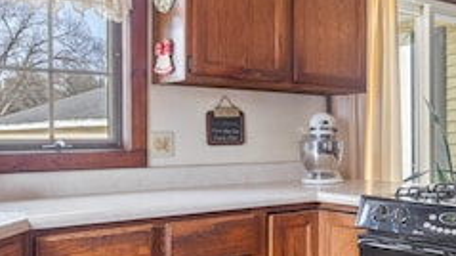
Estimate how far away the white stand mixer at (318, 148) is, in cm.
288.3
